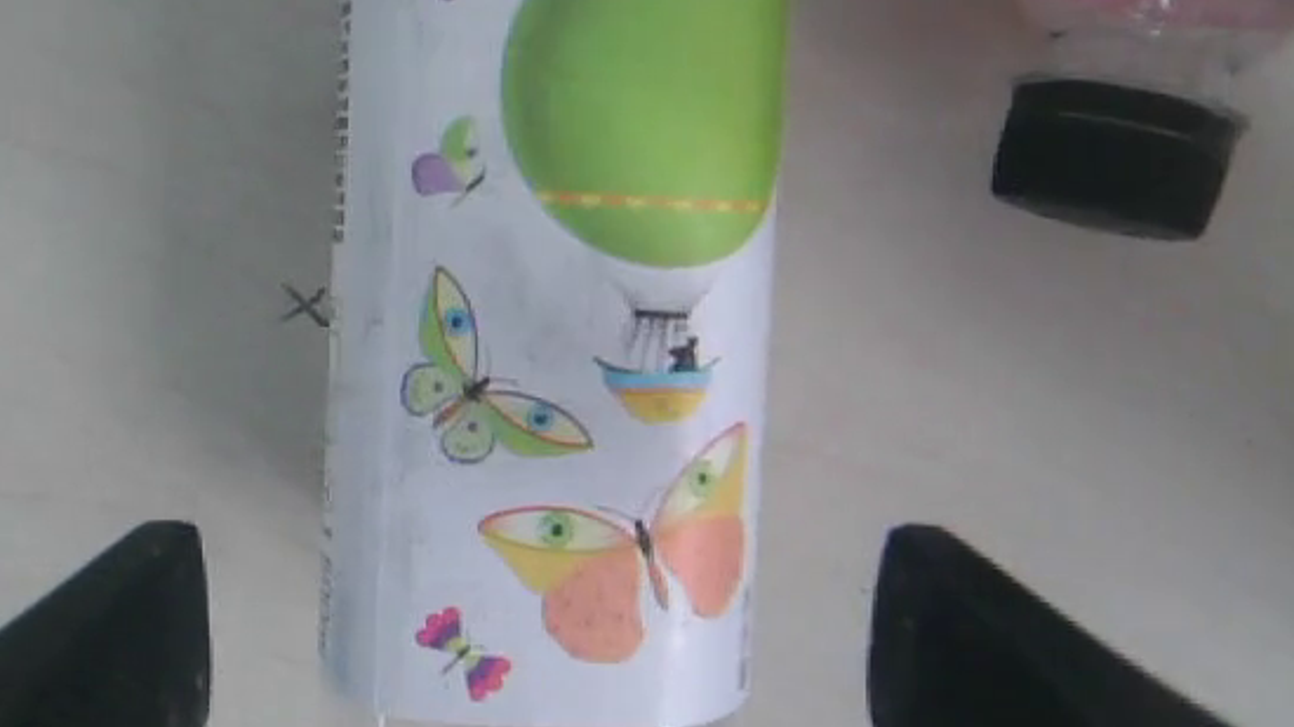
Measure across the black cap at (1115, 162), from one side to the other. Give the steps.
True span ≈ 2.1 cm
Opposite edges: (1102, 230), (1131, 87)
Apparent span = √((1131 - 1102)² + (230 - 87)²) = 146 px
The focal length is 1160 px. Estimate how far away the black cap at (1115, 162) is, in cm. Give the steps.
Depth = focal length × true span / apparent span = 1160 × 2.1 / 146 = 16.7 cm
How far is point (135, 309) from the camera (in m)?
0.206
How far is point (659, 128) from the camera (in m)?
0.143
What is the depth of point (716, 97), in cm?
14.5
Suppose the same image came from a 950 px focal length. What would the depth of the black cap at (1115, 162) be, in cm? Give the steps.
Depth = focal length × true span / apparent span = 950 × 2.1 / 146 = 13.7 cm
